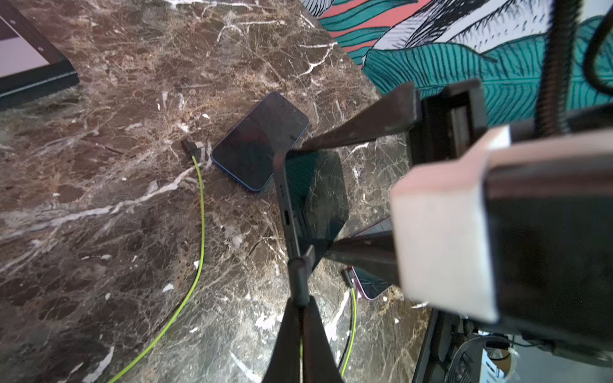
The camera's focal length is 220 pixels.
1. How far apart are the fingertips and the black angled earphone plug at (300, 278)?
Looks like 24 mm.
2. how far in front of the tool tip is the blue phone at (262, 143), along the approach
Approximately 207 mm.
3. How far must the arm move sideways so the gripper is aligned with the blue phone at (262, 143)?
Just about 50 mm to the left.
